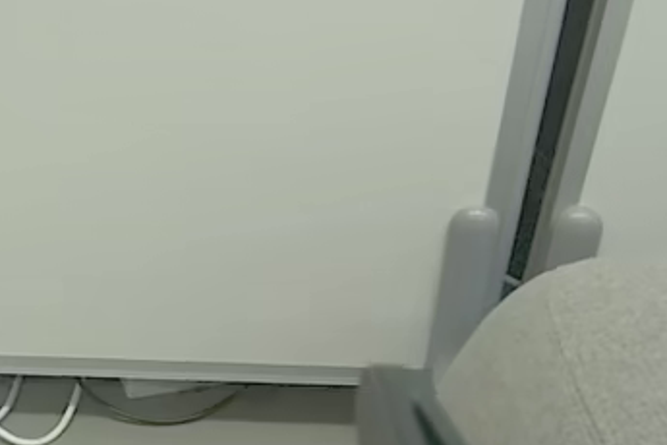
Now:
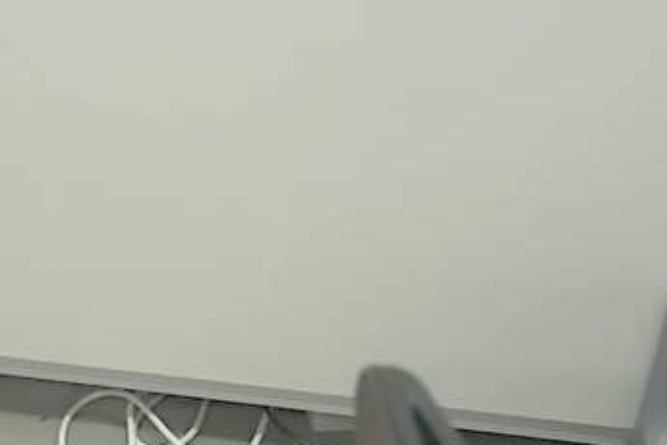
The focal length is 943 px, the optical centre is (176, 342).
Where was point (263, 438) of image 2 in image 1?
[77, 409]
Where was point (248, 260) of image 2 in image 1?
[39, 230]
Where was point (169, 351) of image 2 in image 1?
out of view
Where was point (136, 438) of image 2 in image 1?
out of view
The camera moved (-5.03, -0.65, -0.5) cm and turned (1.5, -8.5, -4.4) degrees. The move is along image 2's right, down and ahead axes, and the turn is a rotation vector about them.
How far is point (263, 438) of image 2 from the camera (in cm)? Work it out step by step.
Match in image 1: (77, 409)
Lens distortion: small
With the camera's turn undone = (77, 409) rotated by (-1.5, 8.5, 4.4) degrees = (211, 431)
Parallax in x = 211 − 263 = -52 px
Pixels from centre = 211 − 176 = 35 px
Depth = (focal length × move right − pixels from centre × move ahead) / parallax = (943 × (-5.03) − 35 × (-0.5)) / (-52) = (-4743.29 − (-17.5)) / (-52) = -4725.79 / (-52) = 90.9 cm
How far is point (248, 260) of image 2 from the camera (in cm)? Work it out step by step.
Match in image 1: (39, 230)
Lens distortion: small
With the camera's turn undone = (39, 230) rotated by (-1.5, 8.5, 4.4) degrees = (188, 251)
Parallax in x = 188 − 248 = -60 px
Pixels from centre = 188 − 176 = 12 px
Depth = (focal length × move right − pixels from centre × move ahead) / parallax = (943 × (-5.03) − 12 × (-0.5)) / (-60) = (-4743.29 − (-6)) / (-60) = -4737.29 / (-60) = 79.0 cm
